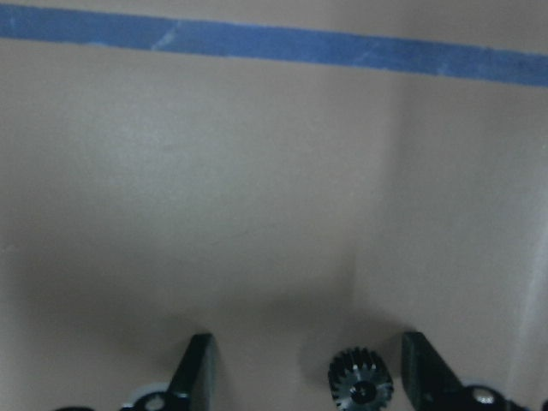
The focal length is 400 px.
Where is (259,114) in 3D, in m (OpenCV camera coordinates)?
(-0.005, -0.030, 0.130)

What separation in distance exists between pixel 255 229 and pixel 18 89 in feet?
0.292

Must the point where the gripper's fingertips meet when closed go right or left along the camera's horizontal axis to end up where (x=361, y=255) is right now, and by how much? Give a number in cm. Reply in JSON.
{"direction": "right", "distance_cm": 1.8}

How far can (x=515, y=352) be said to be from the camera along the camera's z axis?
150 mm

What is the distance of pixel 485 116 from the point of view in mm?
131

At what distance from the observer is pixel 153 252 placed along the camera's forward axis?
0.139m

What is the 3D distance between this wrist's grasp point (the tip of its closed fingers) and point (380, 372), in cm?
3.2

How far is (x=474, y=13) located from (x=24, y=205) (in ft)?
0.525

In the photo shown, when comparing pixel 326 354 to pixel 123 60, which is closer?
pixel 123 60

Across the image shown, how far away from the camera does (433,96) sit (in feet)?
0.423

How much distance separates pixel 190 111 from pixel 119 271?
61 millimetres

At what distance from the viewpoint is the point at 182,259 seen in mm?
140

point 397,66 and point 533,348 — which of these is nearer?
point 397,66

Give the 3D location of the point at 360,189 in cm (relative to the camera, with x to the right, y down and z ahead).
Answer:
(2.9, -0.6, 13.5)

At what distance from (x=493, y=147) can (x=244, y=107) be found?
84 millimetres

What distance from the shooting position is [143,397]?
0.354 feet

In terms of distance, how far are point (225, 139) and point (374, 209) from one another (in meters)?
0.056

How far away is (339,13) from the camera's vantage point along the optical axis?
0.123 m

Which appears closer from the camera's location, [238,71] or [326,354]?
[238,71]

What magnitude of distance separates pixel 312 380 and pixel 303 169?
81 mm

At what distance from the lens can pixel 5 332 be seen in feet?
0.477

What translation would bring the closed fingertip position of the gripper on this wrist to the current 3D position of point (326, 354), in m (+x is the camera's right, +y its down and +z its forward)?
(0.006, -0.002, -0.011)

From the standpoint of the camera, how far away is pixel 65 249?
0.455 ft

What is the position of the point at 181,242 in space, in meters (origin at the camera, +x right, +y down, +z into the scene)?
(-0.033, 0.012, 0.139)
